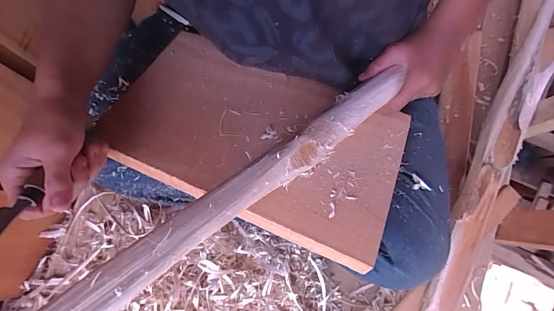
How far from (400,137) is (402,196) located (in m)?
0.07

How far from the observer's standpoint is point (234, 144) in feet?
1.24

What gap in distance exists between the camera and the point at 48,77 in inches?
12.18

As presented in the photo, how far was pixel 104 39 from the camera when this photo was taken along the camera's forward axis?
14.25 inches

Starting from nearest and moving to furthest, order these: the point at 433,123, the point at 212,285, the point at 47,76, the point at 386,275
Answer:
the point at 47,76 → the point at 386,275 → the point at 433,123 → the point at 212,285

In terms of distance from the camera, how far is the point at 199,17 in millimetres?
339

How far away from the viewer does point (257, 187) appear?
0.28 m

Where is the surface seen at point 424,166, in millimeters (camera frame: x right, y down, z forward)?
(184, 14, 422)

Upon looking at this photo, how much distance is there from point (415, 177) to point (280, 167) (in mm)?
196

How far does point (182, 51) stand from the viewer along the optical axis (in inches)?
17.16

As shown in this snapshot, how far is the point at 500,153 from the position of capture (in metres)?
0.48

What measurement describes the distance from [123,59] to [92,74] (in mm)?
106

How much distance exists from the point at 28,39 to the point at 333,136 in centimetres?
37.4

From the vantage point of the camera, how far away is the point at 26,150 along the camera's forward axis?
28.7 centimetres

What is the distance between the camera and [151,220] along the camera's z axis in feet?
1.88

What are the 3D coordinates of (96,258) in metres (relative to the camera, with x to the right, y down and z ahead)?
(-0.297, 0.171, 0.558)

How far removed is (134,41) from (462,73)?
1.817 feet

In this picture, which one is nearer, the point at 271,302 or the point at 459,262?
the point at 459,262

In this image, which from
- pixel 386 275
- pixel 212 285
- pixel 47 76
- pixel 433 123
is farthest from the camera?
pixel 212 285

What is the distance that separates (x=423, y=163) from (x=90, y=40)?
402 mm

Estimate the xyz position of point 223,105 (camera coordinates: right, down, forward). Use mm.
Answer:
(-64, -60, 403)

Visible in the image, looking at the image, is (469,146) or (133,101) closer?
(133,101)
